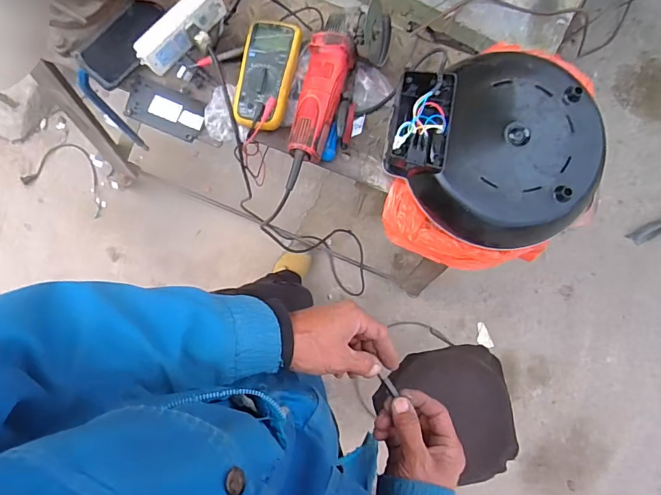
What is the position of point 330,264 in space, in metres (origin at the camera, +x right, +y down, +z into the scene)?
(0.001, 0.053, 1.401)

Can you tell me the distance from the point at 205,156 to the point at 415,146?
38.16 inches

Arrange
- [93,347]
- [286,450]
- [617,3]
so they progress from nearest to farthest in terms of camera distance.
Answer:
[286,450], [93,347], [617,3]

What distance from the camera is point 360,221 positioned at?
1457 mm

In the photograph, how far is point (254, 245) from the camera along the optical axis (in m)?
1.418

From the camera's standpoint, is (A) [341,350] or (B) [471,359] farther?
(B) [471,359]

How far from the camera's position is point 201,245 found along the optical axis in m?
1.420

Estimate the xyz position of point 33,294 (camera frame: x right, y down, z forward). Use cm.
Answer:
(-23.6, 3.7, 35.3)

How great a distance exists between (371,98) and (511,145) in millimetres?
246

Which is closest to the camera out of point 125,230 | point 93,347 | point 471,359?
point 93,347

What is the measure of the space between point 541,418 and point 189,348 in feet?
4.605

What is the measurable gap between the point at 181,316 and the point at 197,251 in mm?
1088

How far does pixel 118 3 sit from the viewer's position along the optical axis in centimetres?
76.4

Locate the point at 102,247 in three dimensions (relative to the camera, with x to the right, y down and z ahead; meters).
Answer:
(-0.739, -0.001, 1.447)

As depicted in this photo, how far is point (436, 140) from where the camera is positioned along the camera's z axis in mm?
665

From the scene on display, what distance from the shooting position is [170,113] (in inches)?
29.64

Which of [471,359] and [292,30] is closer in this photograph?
[292,30]

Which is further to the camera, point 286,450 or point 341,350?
point 341,350

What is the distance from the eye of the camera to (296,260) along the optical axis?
1.362 metres

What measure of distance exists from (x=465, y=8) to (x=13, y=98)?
1.459 metres

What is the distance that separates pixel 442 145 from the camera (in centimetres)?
66.0

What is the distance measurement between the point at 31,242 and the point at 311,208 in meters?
0.917

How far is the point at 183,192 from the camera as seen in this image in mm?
1397
